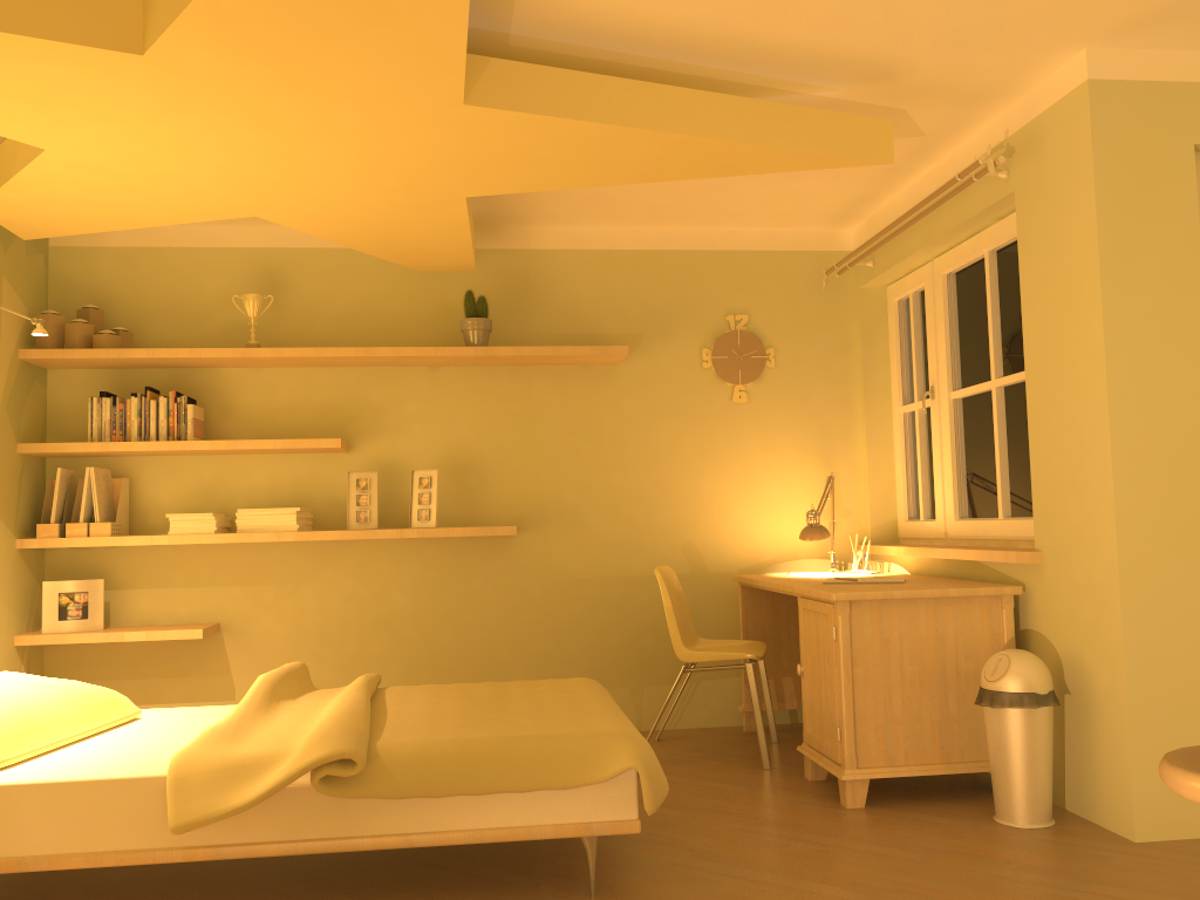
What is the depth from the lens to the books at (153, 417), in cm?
456.7
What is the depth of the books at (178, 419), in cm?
458.8
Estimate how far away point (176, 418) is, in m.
4.579
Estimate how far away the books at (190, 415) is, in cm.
459.1
